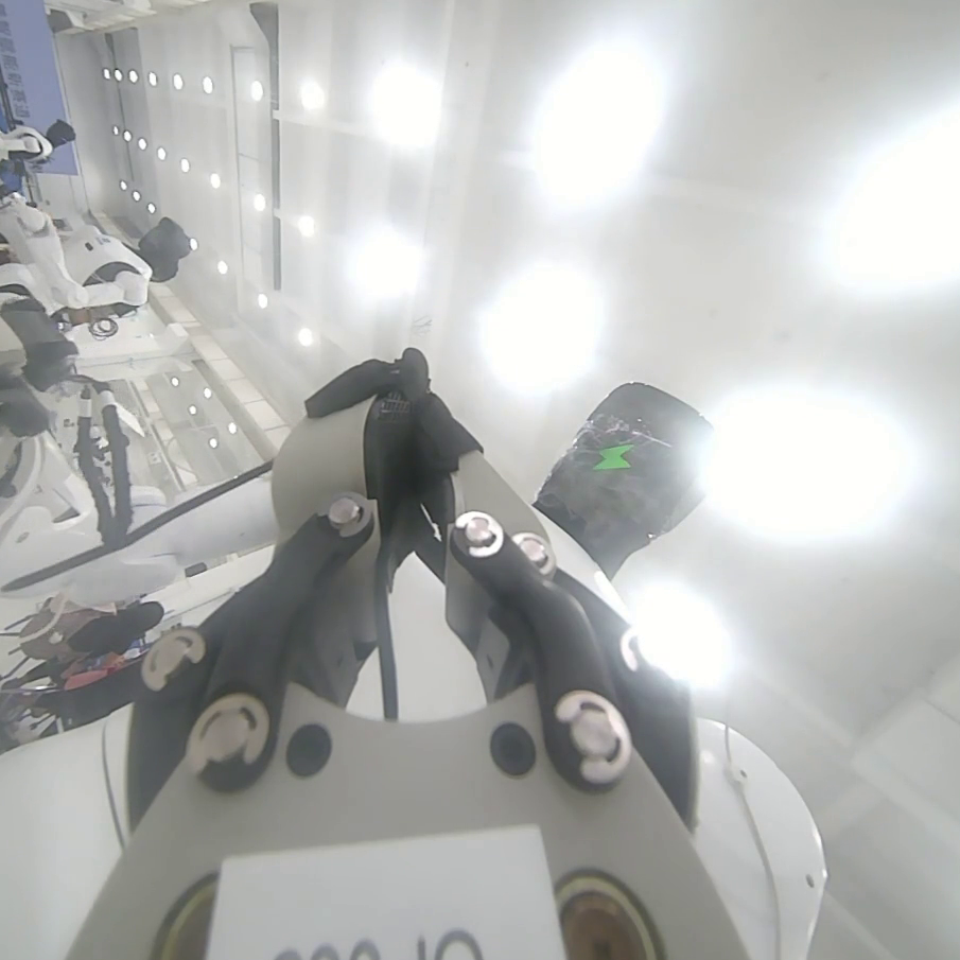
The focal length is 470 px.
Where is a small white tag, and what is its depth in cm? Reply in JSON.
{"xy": [466, 904], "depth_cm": 4.6}
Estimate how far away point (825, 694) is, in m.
2.815
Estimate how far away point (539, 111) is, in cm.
338.3
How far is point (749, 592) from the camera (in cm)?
295.5
